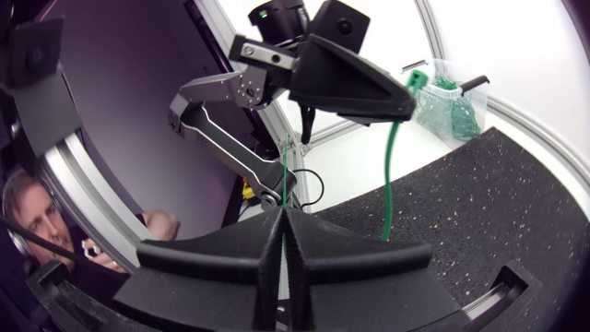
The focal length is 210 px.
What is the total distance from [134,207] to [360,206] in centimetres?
128.3

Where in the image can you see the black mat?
[479,195]

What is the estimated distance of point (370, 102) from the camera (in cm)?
9.5

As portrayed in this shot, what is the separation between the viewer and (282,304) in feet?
0.94

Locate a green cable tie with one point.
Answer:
[387, 185]

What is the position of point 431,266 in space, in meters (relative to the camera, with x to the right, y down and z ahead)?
(0.238, 0.181, 0.247)

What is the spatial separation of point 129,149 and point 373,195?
4.525 feet

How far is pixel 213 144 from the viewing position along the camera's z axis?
434 millimetres

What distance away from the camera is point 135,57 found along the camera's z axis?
4.033 feet

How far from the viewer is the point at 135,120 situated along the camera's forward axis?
1.18 meters

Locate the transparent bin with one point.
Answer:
(449,110)

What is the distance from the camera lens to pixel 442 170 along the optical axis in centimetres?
38.7

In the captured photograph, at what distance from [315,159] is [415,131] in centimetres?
35.2

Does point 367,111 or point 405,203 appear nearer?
point 367,111

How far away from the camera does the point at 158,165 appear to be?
129.3cm

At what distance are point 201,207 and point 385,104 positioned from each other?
1744mm

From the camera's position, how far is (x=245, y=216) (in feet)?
2.04

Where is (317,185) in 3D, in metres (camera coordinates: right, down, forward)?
(0.089, 0.087, 0.594)

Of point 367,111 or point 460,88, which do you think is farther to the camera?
point 460,88

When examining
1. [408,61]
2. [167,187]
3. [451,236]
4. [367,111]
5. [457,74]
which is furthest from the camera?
[167,187]
